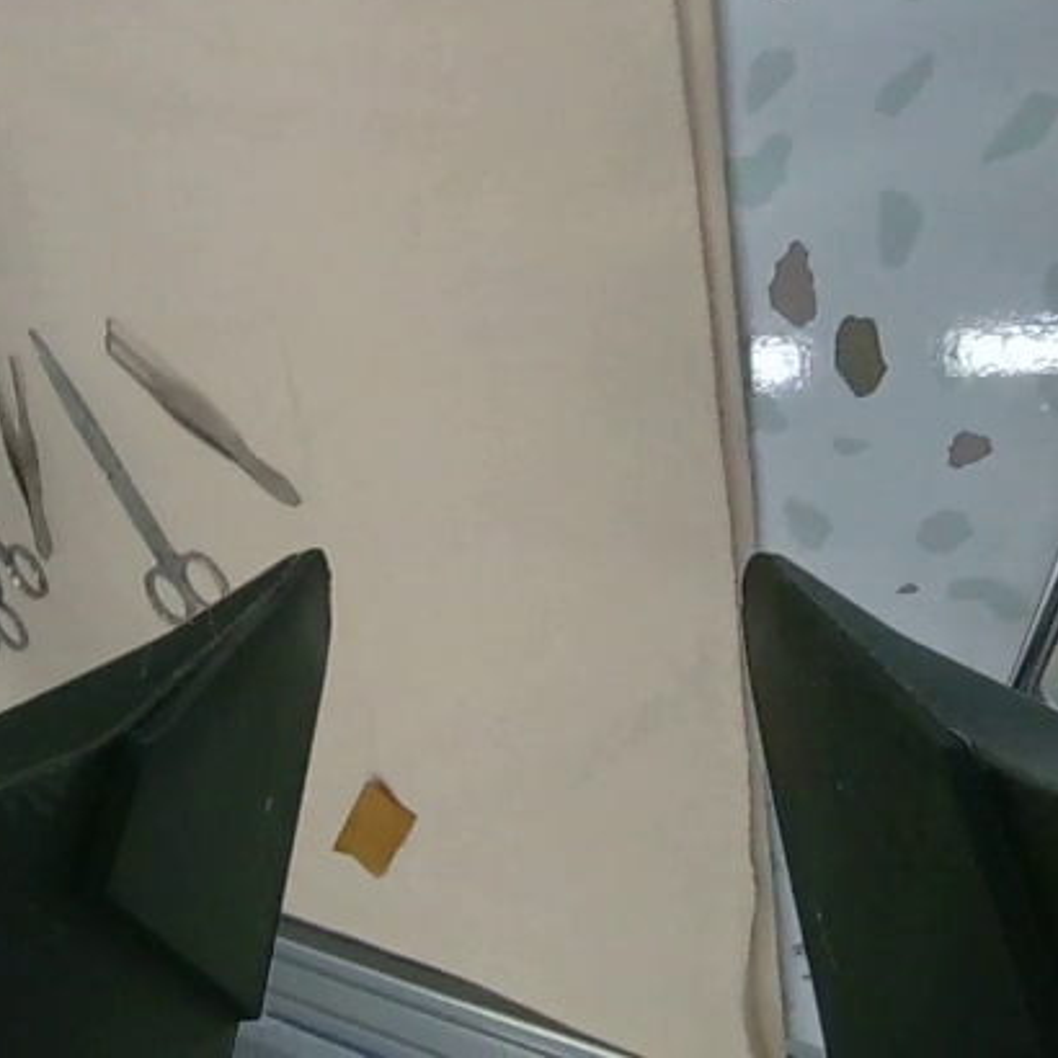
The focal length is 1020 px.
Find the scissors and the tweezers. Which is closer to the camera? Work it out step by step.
Scissors: at (176, 594), depth: about 42.7 cm
Tweezers: at (171, 388), depth: about 37.3 cm
Depths: 37.3 < 42.7
Closer to the camera: tweezers
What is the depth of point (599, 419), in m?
0.283
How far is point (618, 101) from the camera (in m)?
0.243
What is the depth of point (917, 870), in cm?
8.2
